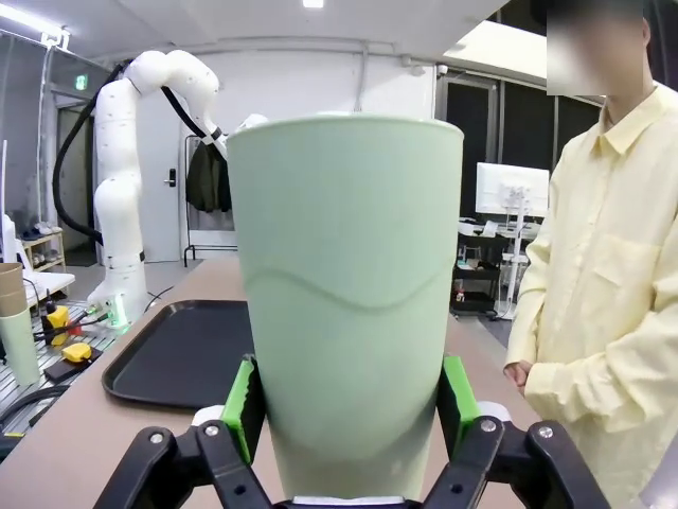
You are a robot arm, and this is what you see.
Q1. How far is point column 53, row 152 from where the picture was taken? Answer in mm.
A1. Depth: 3109 millimetres.

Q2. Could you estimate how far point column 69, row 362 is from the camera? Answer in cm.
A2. About 66.8 centimetres from the camera.

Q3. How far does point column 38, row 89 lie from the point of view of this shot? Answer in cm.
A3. About 245.1 centimetres.

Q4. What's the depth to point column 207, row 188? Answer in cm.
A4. The depth is 379.8 centimetres.

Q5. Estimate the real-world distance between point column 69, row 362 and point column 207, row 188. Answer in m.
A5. Straight line: 3.390 metres.

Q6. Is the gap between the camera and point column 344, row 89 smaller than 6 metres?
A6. yes

